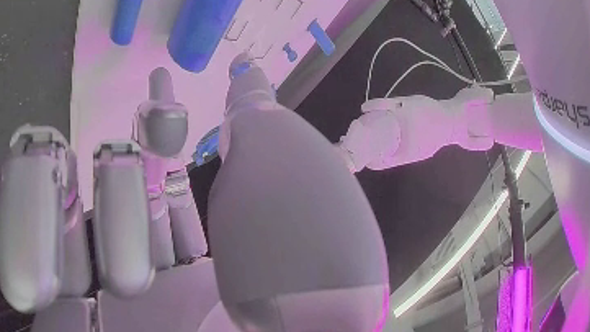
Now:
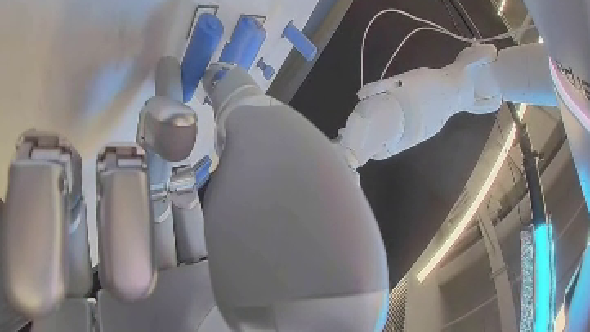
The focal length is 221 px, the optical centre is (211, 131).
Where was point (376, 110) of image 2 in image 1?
[376, 121]
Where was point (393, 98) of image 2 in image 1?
[392, 116]
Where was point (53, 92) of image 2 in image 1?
out of view
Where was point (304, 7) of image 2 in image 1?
[328, 11]
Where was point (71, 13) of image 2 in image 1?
out of view
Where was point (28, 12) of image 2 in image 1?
out of view
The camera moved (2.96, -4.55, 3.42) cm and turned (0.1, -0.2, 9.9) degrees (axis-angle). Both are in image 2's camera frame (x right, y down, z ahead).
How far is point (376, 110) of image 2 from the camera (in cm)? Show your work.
Match in image 1: (376, 121)
Lens distortion: too large to triangulate
Depth by eye ~ 32.1 cm
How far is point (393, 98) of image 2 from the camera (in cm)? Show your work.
Match in image 1: (392, 116)
Lens distortion: too large to triangulate
Depth by eye ~ 31.7 cm
